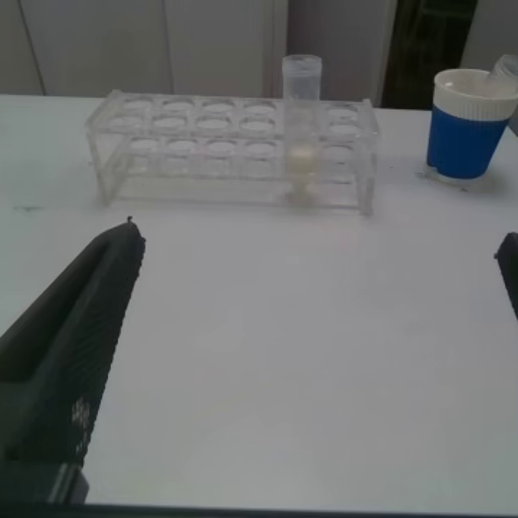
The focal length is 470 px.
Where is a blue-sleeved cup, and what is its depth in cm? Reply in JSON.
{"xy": [475, 107], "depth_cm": 40.0}
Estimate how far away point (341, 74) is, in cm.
121.4
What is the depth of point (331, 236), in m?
0.388
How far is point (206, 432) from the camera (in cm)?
25.1
